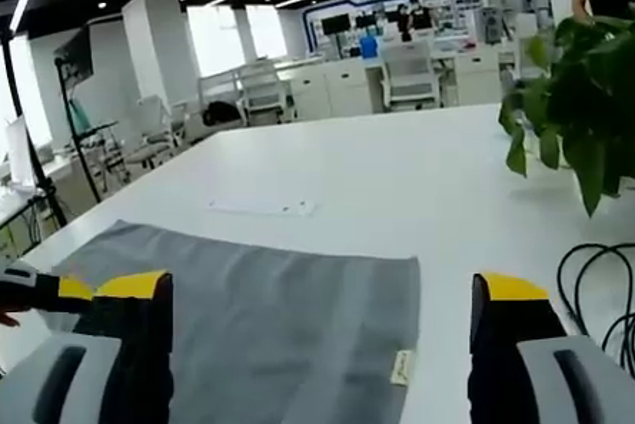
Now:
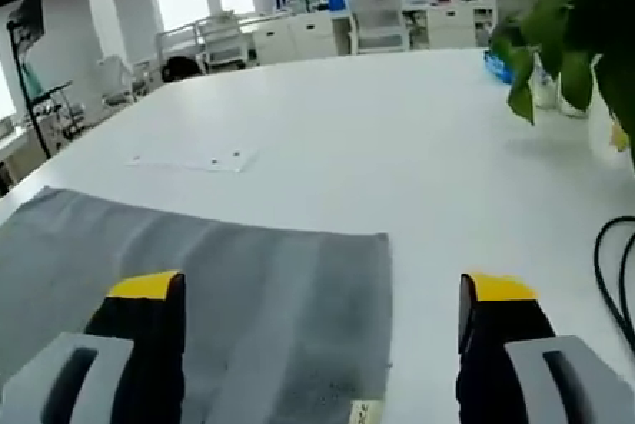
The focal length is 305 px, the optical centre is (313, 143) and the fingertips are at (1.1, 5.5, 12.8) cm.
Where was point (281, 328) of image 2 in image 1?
[350, 318]
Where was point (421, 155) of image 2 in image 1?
[442, 203]
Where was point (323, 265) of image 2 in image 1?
[375, 280]
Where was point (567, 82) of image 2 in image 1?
[544, 149]
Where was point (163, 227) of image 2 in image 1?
[255, 257]
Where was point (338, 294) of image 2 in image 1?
[384, 299]
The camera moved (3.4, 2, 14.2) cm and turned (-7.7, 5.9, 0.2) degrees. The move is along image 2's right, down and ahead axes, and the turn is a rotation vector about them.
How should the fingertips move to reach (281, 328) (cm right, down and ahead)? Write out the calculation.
In image 1: (350, 318)
Lens distortion: too large to triangulate
Estimated depth ~ 18.8 cm
Right of the camera ~ -2.3 cm
Down from the camera ~ 13.2 cm
From the fingertips = (right, down, depth) - fingertips = (-2.3, 13.2, 18.8) - (1.1, 5.5, 12.8) = (-3.4, 7.7, 6.0) cm
Between the fingers? no
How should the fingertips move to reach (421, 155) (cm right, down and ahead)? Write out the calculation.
In image 1: (442, 203)
Lens distortion: too large to triangulate
Estimated depth ~ 35.4 cm
Right of the camera ~ 13.1 cm
Down from the camera ~ 1.4 cm
From the fingertips = (right, down, depth) - fingertips = (13.1, 1.4, 35.4) - (1.1, 5.5, 12.8) = (12.0, -4.1, 22.6) cm
Between the fingers? no
